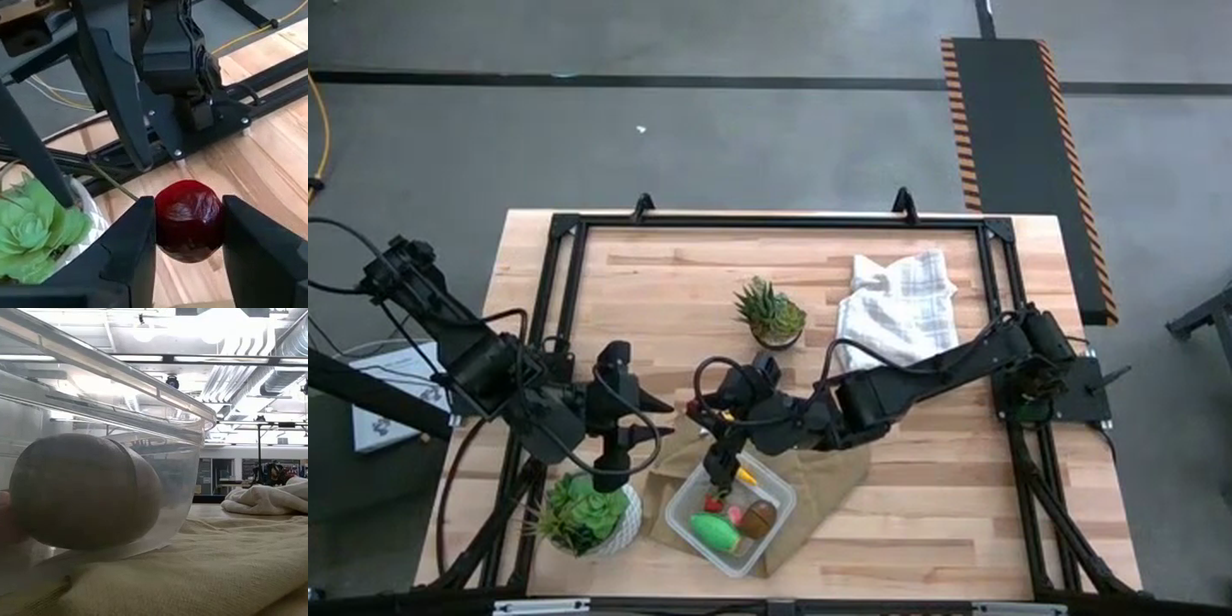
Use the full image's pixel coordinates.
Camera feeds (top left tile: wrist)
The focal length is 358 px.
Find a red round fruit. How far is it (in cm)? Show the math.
Position in the image: (187, 219)
Endpoints: (188, 179), (192, 262)
Span in the image = √((192 - 188)² + (262 - 179)²) = 83 px
Physical span ≈ 2.4 cm
Depth = focal length · physical span / span in the image = 358 · 2.4 / 83 = 10.4 cm
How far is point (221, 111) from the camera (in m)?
0.512
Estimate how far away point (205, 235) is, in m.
0.098
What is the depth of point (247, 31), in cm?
244.8
